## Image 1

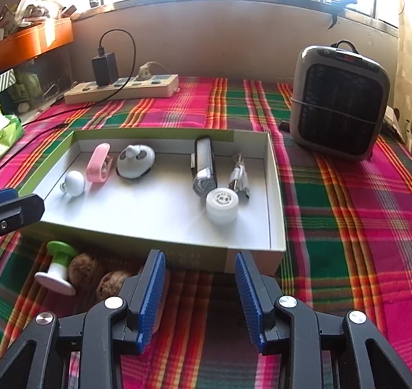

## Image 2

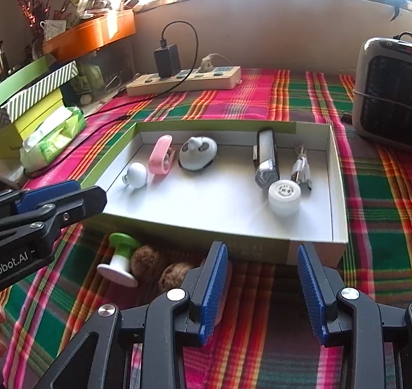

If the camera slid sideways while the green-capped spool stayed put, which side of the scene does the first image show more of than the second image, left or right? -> Right.
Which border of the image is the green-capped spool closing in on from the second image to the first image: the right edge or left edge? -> Left edge.
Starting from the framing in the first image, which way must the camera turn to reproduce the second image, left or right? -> Left.
